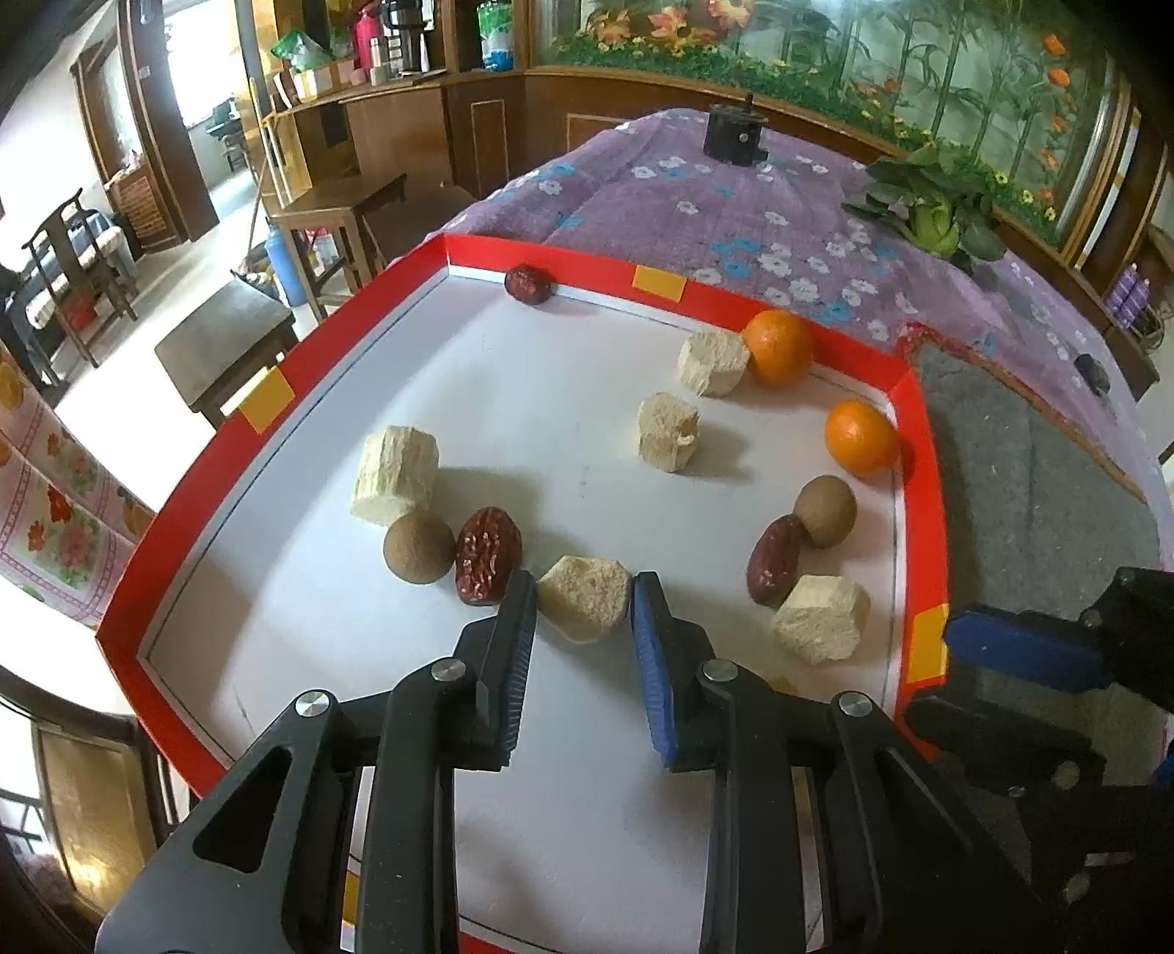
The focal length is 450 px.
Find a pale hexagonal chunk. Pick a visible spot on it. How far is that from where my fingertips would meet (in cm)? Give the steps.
Where the fingertips would meet: at (580, 597), depth ≈ 13.1 cm
Pale hexagonal chunk: at (585, 599), depth ≈ 11.7 cm
Forward = object depth - fingertip depth = 11.7 - 13.1 = -1.4 cm
Right of the fingertips ≈ 0.1 cm
Down from the fingertips ≈ -0.3 cm
Total distance = sqrt(forward^2 + right^2 + down^2) = sqrt((-1.4)^2 + 0.1^2 + (-0.3)^2) = 1.4 cm
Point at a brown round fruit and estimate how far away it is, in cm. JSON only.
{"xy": [419, 547], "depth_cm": 11.8}
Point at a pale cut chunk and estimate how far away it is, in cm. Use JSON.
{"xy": [397, 476], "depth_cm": 12.4}
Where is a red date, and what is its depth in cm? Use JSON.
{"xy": [486, 555], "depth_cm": 12.2}
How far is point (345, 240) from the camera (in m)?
1.171
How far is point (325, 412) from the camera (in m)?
0.172
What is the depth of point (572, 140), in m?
1.092
